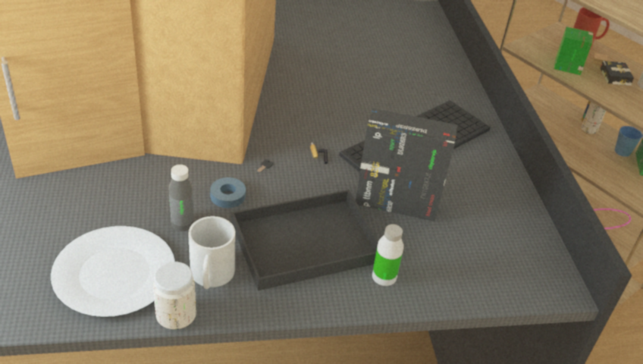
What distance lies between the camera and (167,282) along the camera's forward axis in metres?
1.191

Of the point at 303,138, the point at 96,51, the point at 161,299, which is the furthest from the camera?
the point at 303,138

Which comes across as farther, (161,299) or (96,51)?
(96,51)

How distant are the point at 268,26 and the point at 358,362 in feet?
3.596

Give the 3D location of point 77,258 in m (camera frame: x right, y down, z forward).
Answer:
(-0.439, 0.139, 1.336)

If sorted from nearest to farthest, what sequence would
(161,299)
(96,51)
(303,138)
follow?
1. (161,299)
2. (96,51)
3. (303,138)

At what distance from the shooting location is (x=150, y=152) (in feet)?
5.194

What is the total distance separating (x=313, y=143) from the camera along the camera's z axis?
1658mm

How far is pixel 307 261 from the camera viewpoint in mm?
1386

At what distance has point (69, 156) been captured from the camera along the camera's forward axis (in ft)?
4.938

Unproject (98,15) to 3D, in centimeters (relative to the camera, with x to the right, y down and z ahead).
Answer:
(-40.0, -29.9, 133.5)

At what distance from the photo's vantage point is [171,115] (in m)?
1.515

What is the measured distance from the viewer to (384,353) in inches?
92.17

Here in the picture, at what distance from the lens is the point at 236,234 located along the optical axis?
4.643 feet

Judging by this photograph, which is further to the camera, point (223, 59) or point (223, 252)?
point (223, 59)

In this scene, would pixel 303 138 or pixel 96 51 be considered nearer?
pixel 96 51

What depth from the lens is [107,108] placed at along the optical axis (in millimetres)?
1467

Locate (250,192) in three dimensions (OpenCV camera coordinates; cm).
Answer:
(-14.5, 2.1, 152.1)

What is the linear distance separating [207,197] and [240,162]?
0.412 ft

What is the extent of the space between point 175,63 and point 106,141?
0.231 metres

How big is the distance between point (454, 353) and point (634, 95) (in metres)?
0.920

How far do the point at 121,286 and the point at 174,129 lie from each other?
1.237 feet

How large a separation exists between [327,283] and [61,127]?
0.604 metres
